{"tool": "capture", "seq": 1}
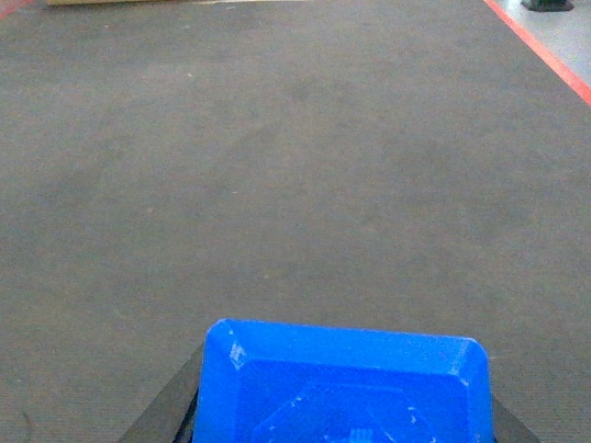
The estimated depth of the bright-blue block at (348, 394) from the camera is 65 millimetres.
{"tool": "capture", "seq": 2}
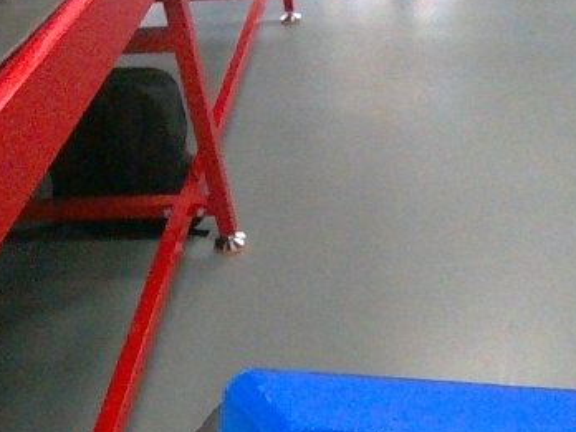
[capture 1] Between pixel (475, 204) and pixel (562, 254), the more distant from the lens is pixel (475, 204).
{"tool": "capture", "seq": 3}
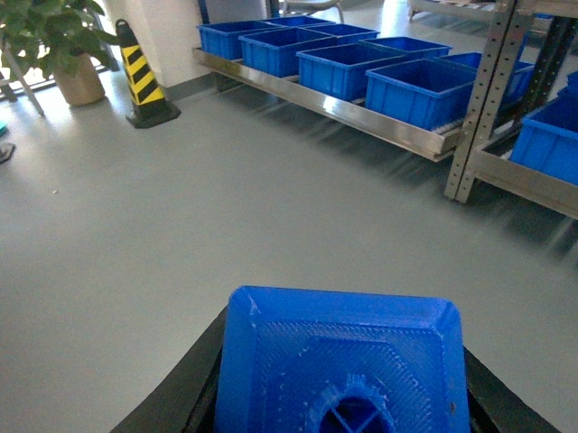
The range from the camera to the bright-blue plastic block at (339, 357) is 64 millimetres.
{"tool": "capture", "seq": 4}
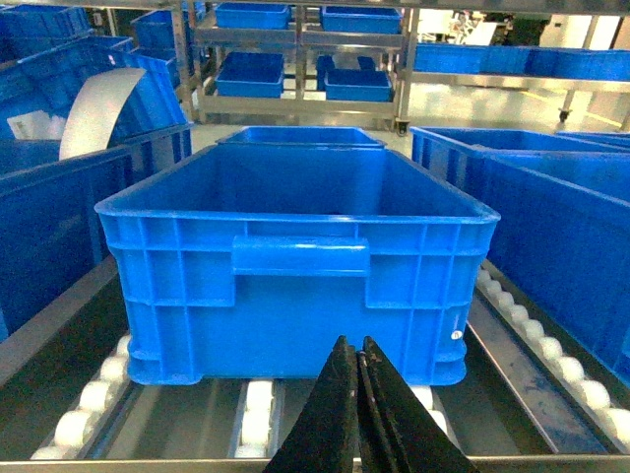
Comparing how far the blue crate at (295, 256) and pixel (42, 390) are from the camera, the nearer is the blue crate at (295, 256).
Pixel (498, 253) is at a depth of 628 millimetres.
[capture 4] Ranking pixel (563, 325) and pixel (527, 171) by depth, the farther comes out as pixel (527, 171).
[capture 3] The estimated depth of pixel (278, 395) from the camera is 62 millimetres.
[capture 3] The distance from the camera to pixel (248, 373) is 64 millimetres.
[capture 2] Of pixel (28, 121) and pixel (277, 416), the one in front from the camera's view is pixel (277, 416).
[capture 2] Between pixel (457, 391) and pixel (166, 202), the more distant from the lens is pixel (166, 202).
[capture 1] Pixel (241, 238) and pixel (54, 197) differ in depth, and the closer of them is pixel (241, 238).
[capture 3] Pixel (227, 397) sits 65 millimetres from the camera.
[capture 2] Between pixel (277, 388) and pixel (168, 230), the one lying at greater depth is pixel (168, 230).
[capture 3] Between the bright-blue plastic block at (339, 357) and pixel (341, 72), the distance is 1769 millimetres.
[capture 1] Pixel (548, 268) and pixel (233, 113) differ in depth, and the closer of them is pixel (548, 268).
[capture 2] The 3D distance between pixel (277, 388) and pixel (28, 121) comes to 738 millimetres.
